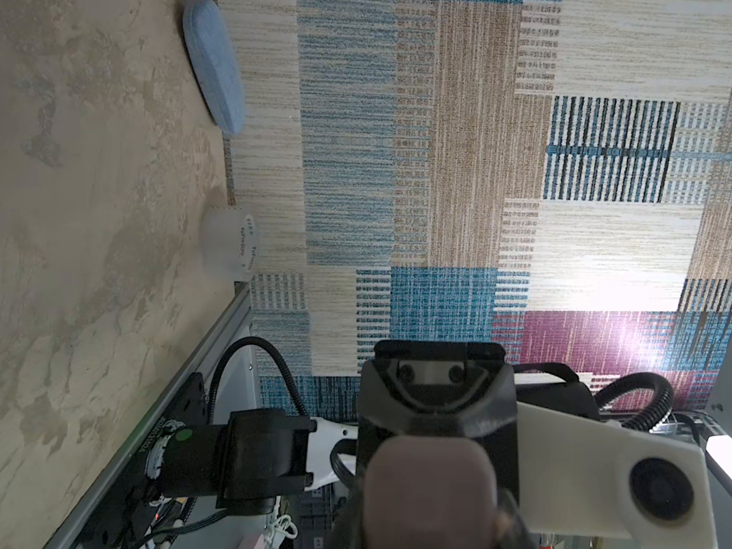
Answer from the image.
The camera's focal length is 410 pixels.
* **estimated depth of the plug at pixel (429, 515):** 0.08 m
* **the plug at pixel (429, 515) to the surface at (680, 84) straight line:** 0.76 m
* **depth of the surface at (479, 251):** 0.70 m
* **point-to-point distance the surface at (342, 110)–the surface at (310, 475):** 0.46 m
* **farther target (the surface at (310, 475), the surface at (680, 84)):** the surface at (680, 84)
* **the surface at (259, 220) vs the surface at (20, 149) closest:** the surface at (20, 149)
